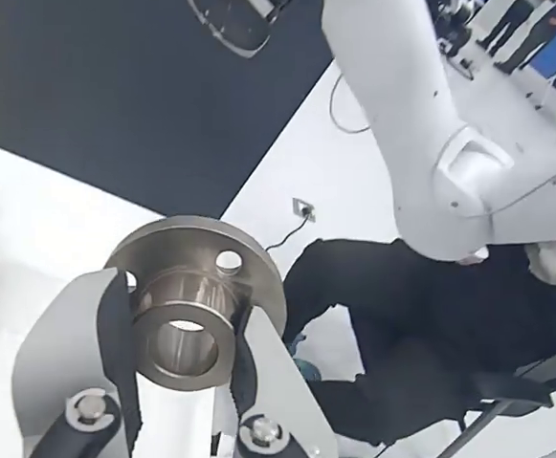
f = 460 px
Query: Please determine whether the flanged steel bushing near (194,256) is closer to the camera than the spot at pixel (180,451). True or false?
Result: True
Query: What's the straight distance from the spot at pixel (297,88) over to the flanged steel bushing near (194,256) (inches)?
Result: 43.8
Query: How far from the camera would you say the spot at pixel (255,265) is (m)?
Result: 0.133
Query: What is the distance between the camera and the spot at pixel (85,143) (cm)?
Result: 123.9
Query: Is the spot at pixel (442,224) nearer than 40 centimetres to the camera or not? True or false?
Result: False
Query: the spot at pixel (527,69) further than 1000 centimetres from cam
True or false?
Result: False
